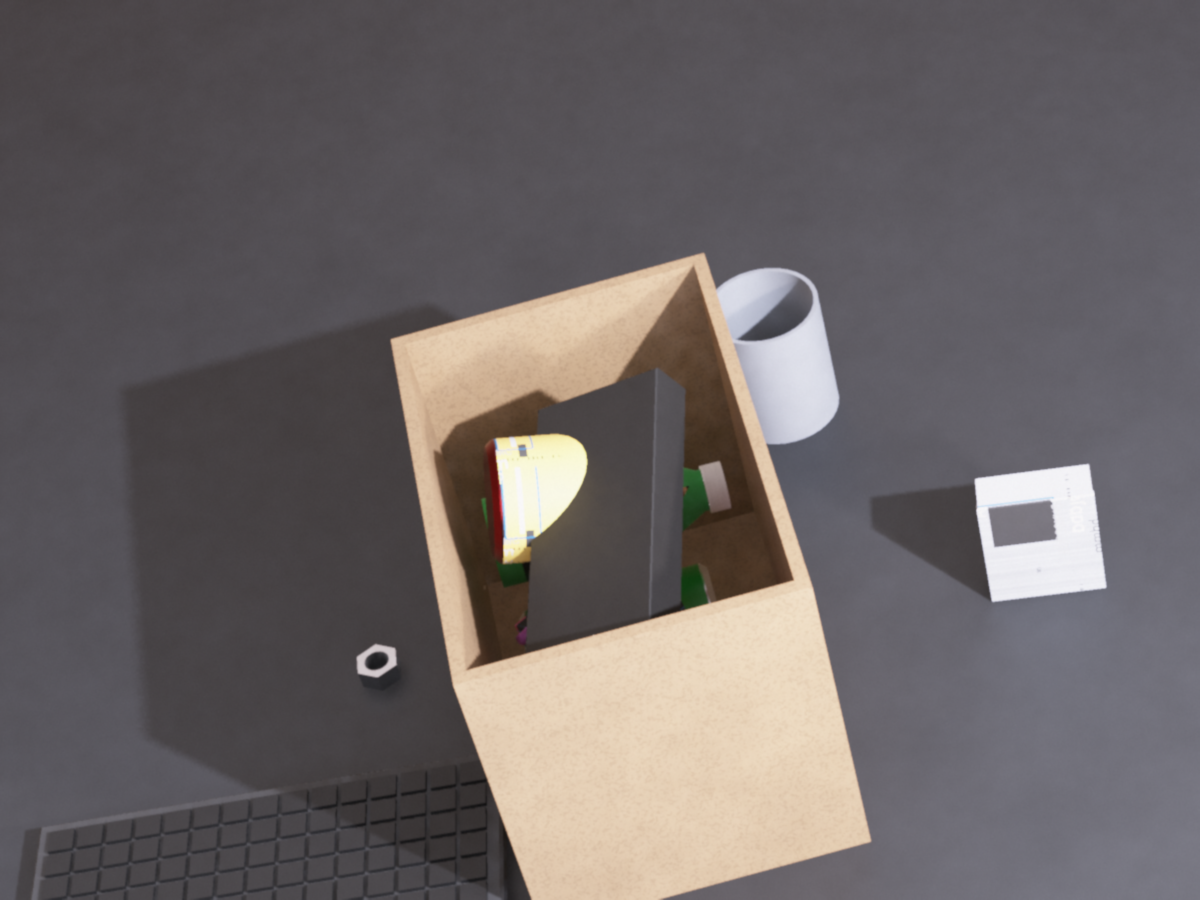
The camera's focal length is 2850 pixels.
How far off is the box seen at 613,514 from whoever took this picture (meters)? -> It's about 1.63 meters away.
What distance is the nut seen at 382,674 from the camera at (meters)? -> Roughly 1.84 meters from the viewpoint.
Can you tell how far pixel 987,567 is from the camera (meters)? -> It's 1.77 meters away.
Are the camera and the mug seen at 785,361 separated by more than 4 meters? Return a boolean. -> false
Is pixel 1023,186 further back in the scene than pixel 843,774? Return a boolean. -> true
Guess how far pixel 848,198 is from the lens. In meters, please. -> 2.11 meters, roughly.
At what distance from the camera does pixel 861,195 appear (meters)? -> It's roughly 2.11 meters from the lens.
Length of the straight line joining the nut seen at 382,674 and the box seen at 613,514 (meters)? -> Estimated: 0.28 meters.
